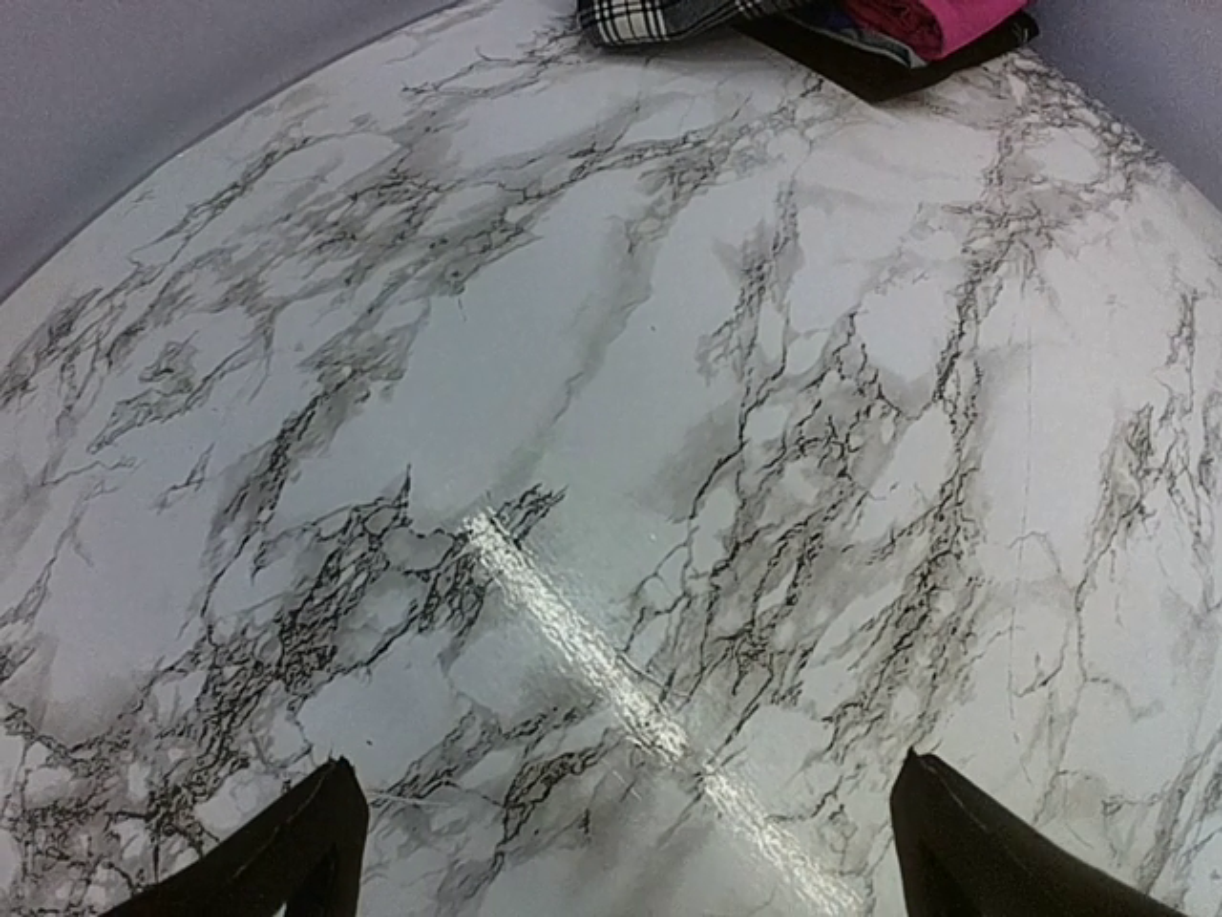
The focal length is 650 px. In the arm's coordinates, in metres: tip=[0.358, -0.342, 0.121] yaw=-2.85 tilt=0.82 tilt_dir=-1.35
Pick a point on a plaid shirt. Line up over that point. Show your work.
Plaid shirt: at (613, 23)
Going straight down, the gripper lands at: (604, 765)
Offset right in the image ≈ 0.002 m
Offset up in the image ≈ 0.359 m
Image right, in the arm's axes = (cos(yaw), sin(yaw)) = (cos(-2.85), sin(-2.85)) = (-0.958, -0.287)
Image up, in the arm's axes = (-sin(yaw), cos(yaw)) = (0.287, -0.958)
Move = offset right × image right + offset up × image up = 0.002 × (-0.958, -0.287) + 0.359 × (0.287, -0.958) = (0.101, -0.344) m
Target = tip + move = (0.358, -0.342) + (0.101, -0.344) = (0.459, -0.686) m
Length of the move = √(0.101² + (-0.344)²) = 0.359 m
Lined up to begin with (within 0.02 m)? 0.359 ≥ 0.02, so no
